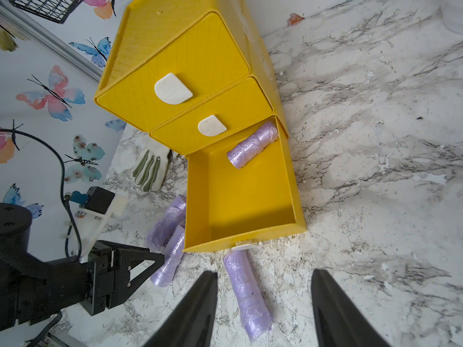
Input: Lateral shift needed to align the end effector with the purple roll at pixel (256, 319)? Use centimeters. Return JSON. Use signs: + is right.
Output: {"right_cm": -0.4}
Input: Looking through the gripper camera, what's the vertical distance between the gripper's aim line and the purple roll at pixel (256, 319)? Use centimeters. Return JSON. Use signs: + is up.
Output: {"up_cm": -18.0}
